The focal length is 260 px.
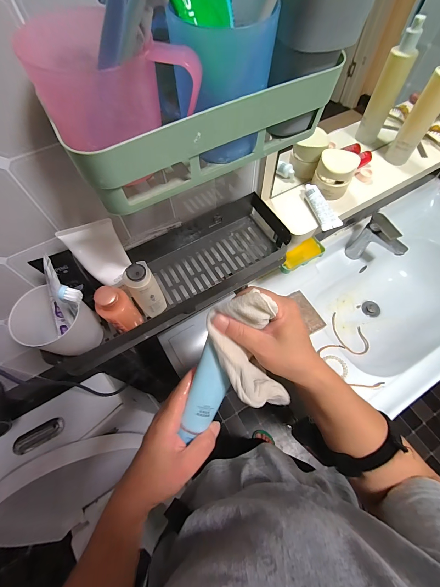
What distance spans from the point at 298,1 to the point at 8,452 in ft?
2.818

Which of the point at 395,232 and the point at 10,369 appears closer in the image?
the point at 10,369

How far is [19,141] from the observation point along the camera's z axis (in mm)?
238

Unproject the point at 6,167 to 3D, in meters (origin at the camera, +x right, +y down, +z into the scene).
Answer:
(-0.203, -0.119, 0.246)

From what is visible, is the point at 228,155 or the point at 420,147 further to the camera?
the point at 420,147

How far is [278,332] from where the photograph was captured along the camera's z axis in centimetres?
26.1

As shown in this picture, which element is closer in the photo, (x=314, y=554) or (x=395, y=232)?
(x=314, y=554)

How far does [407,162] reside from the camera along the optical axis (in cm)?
51.7

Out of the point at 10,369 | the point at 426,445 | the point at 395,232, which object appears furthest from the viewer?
the point at 426,445

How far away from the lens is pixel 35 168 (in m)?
0.260

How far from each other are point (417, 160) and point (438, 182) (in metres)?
0.545

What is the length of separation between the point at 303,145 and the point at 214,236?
230mm

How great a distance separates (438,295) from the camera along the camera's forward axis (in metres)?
0.889

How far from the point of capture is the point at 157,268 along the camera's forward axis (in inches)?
17.78

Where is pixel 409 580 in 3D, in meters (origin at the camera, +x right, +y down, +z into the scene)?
(0.139, 0.211, 0.190)

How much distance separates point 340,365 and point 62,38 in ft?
2.539

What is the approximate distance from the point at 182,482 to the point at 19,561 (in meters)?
1.495

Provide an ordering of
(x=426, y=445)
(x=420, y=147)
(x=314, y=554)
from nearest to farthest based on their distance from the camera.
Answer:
1. (x=314, y=554)
2. (x=420, y=147)
3. (x=426, y=445)

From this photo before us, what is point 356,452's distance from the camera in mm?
297

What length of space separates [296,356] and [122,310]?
22.1cm

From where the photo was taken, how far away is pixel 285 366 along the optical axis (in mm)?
263

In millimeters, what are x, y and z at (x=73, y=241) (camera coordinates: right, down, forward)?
(-170, -60, 299)

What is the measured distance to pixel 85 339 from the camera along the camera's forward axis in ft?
1.159
